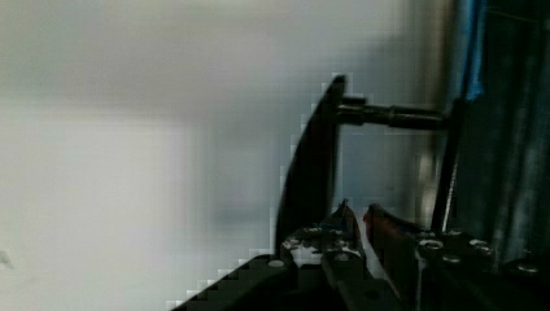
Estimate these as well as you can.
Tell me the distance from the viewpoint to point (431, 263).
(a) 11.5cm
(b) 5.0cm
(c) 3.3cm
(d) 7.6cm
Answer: (a) 11.5cm
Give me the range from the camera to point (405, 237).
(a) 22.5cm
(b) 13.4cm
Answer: (b) 13.4cm
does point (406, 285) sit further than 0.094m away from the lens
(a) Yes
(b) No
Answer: (a) Yes
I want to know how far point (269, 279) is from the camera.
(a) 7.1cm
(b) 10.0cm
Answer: (b) 10.0cm
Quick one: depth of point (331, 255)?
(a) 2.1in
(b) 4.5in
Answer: (b) 4.5in
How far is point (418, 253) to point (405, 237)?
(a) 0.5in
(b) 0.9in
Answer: (a) 0.5in
